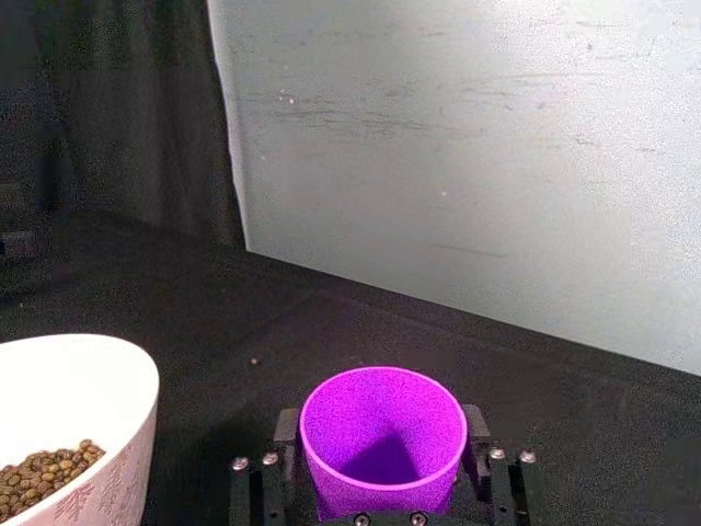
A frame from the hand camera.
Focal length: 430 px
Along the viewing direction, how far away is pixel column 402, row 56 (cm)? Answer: 67.8
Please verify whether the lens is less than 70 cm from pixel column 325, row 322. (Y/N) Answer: Y.
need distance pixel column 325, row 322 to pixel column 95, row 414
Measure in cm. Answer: 20.3
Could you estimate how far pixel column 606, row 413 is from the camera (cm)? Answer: 28.4
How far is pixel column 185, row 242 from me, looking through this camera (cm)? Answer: 60.5
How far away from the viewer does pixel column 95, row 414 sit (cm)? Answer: 23.3
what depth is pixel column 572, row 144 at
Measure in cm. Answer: 58.5
